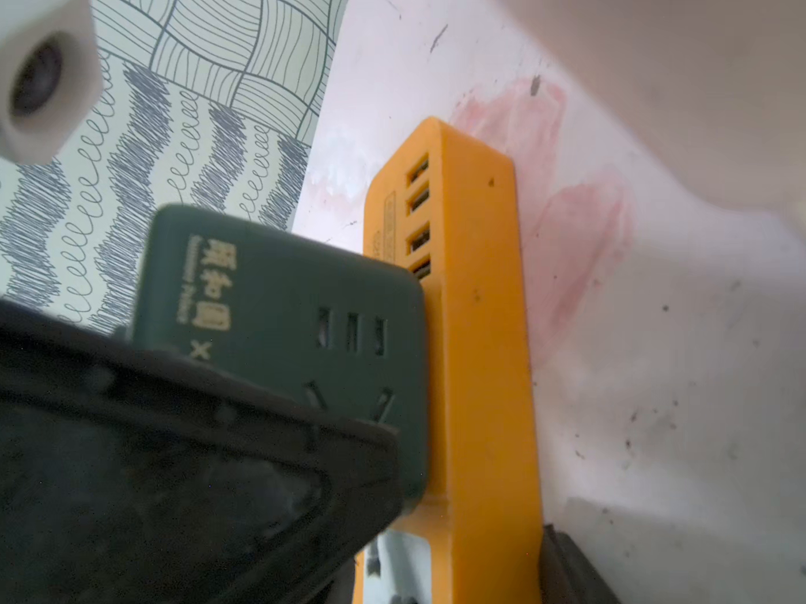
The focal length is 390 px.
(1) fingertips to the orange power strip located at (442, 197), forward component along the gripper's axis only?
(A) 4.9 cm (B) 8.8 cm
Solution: (A)
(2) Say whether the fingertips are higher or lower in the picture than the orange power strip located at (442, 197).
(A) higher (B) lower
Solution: (B)
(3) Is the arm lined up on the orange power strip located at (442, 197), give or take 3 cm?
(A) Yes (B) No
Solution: (B)
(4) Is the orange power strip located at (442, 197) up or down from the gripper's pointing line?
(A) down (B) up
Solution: (B)
